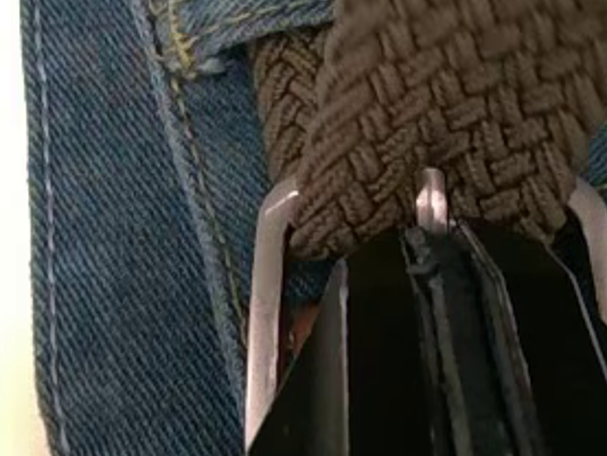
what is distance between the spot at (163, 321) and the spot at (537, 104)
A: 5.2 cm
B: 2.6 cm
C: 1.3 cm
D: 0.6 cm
A: 5.2 cm
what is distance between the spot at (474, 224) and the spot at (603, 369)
1.8 cm.
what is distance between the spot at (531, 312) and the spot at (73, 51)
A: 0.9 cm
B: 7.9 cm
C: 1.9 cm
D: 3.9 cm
B: 7.9 cm
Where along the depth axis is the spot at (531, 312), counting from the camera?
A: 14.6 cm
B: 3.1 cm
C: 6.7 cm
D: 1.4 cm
C: 6.7 cm
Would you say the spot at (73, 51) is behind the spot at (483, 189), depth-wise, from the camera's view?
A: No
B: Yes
B: Yes
